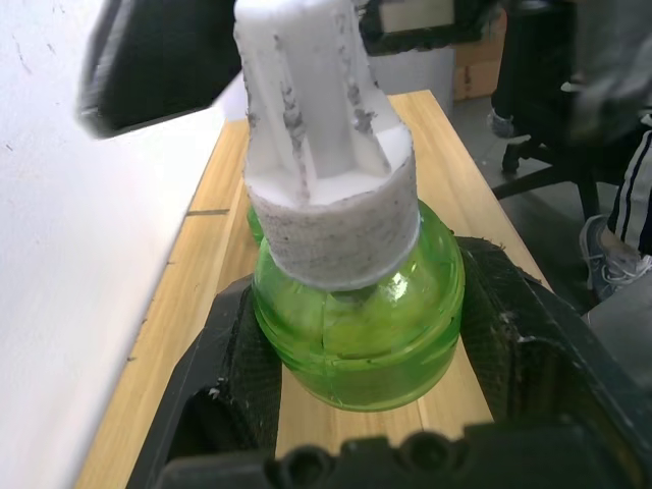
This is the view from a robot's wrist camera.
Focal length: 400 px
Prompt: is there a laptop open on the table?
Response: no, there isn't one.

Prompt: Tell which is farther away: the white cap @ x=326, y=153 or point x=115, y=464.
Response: point x=115, y=464

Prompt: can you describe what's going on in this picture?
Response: a black gripper is around a see-through green object with a scuffed white top, above a wooden surface next to a white wall, with part of a person and a chair in the background.

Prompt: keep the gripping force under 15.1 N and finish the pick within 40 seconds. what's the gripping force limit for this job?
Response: the gripping force has to stay under 15.1 N.

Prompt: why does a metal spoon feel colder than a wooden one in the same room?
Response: metal conducts heat away from your hand faster than wood does.

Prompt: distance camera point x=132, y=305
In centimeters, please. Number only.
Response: 35

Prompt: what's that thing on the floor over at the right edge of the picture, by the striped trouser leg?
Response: it's a shoe on someone's foot.

